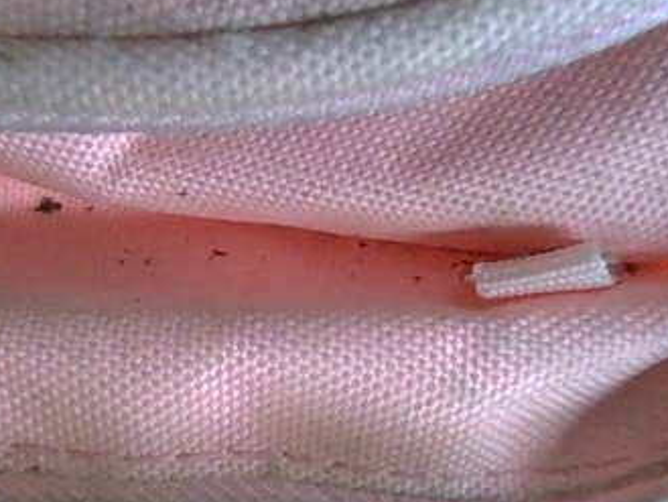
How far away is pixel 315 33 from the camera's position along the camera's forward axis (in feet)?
0.200

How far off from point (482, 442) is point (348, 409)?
0.51 inches

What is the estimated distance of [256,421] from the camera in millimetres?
73

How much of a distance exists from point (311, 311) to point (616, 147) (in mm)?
29

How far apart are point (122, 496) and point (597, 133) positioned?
2.12 inches

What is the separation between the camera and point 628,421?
2.96 inches

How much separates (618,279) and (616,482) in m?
0.019

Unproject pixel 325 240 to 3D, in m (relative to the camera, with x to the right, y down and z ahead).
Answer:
(-0.001, -0.001, 0.080)

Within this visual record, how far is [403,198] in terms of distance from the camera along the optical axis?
0.232 ft

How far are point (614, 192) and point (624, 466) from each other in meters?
0.026

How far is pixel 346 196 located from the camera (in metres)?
0.071

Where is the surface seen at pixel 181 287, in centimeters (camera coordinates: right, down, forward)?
(-1.4, 0.4, 7.5)

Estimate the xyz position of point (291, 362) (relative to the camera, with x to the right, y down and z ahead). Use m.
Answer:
(-0.004, 0.010, 0.072)

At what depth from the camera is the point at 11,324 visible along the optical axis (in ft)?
0.238

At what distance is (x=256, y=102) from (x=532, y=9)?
21mm

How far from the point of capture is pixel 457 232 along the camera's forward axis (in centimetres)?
7.3

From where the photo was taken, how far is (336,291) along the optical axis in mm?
76

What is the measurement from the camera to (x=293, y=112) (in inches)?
2.47
